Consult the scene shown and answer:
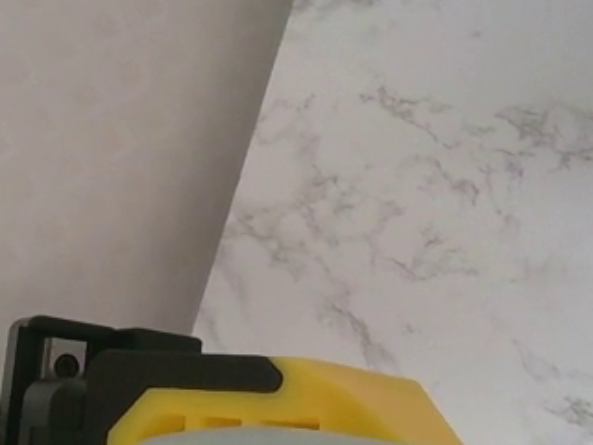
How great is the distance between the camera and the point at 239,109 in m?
0.79

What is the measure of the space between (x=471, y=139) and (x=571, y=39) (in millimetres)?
83

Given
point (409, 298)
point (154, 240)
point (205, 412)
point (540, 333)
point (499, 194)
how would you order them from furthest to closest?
point (154, 240) > point (409, 298) > point (499, 194) > point (540, 333) > point (205, 412)

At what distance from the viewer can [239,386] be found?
0.377 ft

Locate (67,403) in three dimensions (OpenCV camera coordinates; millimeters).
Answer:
(-43, 34, 129)

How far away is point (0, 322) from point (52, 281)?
6.3 cm

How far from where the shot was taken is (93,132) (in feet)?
2.28

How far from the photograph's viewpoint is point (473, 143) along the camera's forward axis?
1.685ft

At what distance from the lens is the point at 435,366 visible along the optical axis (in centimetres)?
49.0

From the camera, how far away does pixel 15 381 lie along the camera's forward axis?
0.15 m

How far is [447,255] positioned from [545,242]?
0.07 meters

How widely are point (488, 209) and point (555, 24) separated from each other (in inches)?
4.69

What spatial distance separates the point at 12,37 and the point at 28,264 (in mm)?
207

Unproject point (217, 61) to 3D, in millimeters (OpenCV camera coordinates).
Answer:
(-83, -163, 763)

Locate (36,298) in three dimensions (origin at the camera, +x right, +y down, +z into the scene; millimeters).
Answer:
(-255, 73, 687)

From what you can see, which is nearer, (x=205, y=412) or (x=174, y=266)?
(x=205, y=412)

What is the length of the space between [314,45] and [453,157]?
217mm

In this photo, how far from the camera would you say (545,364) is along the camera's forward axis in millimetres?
431

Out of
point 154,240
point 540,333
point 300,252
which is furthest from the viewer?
point 154,240

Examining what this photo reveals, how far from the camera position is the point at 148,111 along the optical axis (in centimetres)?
72.7

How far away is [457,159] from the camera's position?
521mm

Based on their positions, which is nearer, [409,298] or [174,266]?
[409,298]
